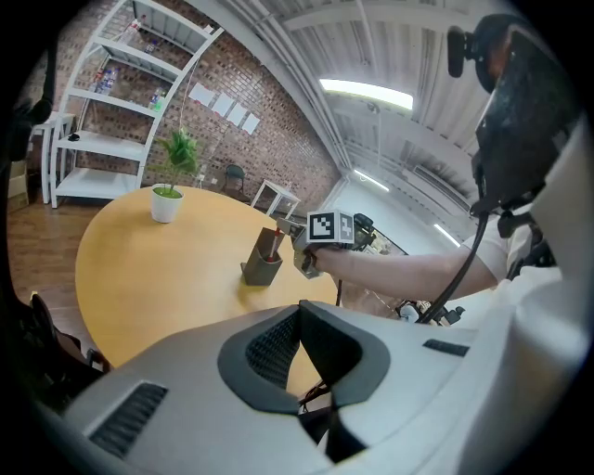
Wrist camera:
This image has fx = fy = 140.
Let me check the distance from the surface at <172, 278> to the surface at <380, 298>.
Answer:
3.86 meters.
Locate a grey pen holder with one point.
Answer:
<262, 266>
For the surface at <380, 147> and the surface at <329, 191>, which is farther from the camera?
Answer:
The surface at <329, 191>.
